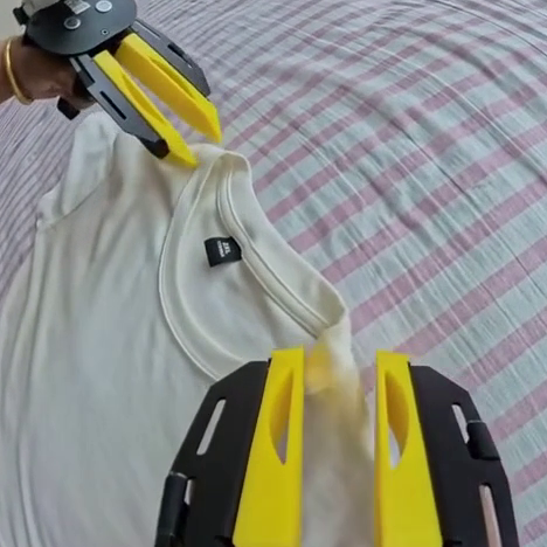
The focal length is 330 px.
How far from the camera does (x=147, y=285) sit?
0.284 m

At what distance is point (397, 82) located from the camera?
255 millimetres

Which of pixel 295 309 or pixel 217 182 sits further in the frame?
pixel 217 182

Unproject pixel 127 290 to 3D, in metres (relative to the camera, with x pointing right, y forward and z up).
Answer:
(-0.136, 0.296, -0.010)

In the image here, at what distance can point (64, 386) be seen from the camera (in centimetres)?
30.3

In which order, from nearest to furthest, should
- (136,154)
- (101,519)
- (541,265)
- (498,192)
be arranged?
(541,265)
(498,192)
(101,519)
(136,154)

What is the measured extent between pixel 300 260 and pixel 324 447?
12.2cm

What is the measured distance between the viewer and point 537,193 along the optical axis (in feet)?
0.582

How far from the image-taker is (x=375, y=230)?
0.217 metres

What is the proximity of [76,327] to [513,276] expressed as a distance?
39.2cm

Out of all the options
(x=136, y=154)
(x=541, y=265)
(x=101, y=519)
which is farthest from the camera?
(x=136, y=154)

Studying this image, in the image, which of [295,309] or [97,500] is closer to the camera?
[295,309]

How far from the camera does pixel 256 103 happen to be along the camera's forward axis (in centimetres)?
32.1

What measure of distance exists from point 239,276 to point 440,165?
0.540ft

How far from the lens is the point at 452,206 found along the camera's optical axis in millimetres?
200

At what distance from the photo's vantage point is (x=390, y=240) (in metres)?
0.210

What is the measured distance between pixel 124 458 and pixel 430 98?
39.5cm

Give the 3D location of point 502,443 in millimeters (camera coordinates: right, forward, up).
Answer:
(132, 139, -94)

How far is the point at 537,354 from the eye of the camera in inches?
5.78

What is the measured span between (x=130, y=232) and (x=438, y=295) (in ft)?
0.942

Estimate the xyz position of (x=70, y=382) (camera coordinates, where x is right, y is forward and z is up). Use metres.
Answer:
(-0.217, 0.299, -0.099)

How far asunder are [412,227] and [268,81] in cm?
23.2

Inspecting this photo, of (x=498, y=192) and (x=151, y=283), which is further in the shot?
(x=151, y=283)
